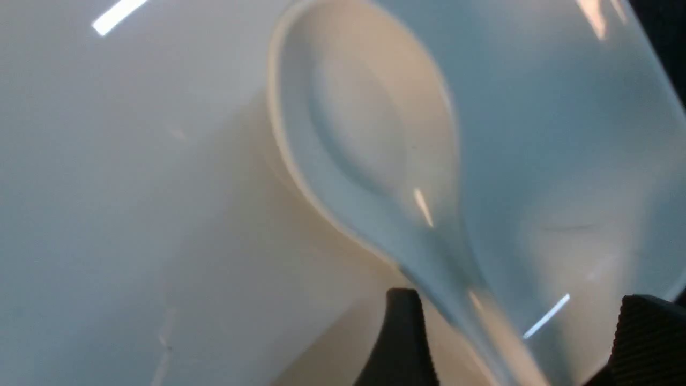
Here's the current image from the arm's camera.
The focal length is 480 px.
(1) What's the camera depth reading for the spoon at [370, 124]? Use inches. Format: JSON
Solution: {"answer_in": 4.8}
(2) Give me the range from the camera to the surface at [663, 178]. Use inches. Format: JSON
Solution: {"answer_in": 5.7}
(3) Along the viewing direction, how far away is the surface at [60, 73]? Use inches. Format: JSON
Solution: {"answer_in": 3.8}
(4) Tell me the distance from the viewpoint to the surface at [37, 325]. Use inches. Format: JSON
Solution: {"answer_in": 3.9}
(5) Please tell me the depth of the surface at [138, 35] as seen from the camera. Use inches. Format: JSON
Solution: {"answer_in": 3.9}
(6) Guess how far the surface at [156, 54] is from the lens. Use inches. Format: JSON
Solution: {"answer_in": 3.9}
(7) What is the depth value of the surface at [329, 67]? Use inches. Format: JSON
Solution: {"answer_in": 4.7}
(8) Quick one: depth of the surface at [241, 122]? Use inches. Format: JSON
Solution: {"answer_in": 4.2}
